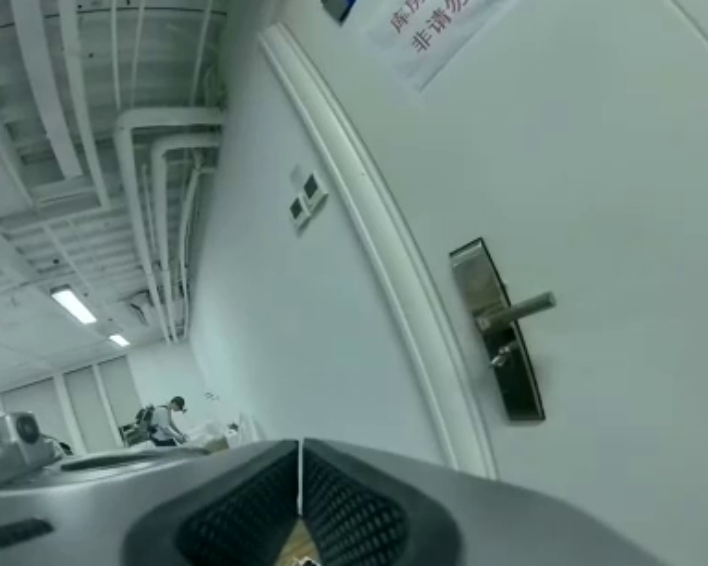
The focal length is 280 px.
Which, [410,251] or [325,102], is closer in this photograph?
[410,251]

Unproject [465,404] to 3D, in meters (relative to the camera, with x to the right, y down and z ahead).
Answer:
(0.238, 0.247, 0.543)

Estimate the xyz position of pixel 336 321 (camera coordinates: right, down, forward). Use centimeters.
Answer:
(-5.2, 11.8, 84.7)

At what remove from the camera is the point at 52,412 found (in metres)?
2.471

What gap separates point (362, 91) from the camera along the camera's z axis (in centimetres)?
56.3

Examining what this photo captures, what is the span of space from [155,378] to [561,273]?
439.0cm

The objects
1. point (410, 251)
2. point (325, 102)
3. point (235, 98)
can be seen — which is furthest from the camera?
point (235, 98)

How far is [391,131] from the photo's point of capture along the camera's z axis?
1.778ft

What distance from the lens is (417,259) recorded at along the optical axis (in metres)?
0.575

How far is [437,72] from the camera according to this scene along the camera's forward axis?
434 mm

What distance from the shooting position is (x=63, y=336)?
7.311 ft

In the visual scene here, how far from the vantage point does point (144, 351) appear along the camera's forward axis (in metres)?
3.236

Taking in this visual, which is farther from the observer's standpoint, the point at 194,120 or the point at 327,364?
the point at 194,120

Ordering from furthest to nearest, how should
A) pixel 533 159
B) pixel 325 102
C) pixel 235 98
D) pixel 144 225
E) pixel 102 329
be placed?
pixel 102 329 > pixel 144 225 > pixel 235 98 > pixel 325 102 > pixel 533 159

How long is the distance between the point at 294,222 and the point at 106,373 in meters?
4.245

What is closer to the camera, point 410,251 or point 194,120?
point 410,251

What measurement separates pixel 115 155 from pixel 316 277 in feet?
4.824

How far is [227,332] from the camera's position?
6.466 ft

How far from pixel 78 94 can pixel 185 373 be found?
3734mm

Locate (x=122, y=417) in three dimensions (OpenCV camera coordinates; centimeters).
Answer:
(-328.1, 194.5, 288.6)

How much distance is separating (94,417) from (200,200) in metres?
3.962

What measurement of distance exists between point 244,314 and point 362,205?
1.170 metres

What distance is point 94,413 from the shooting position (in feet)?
9.236
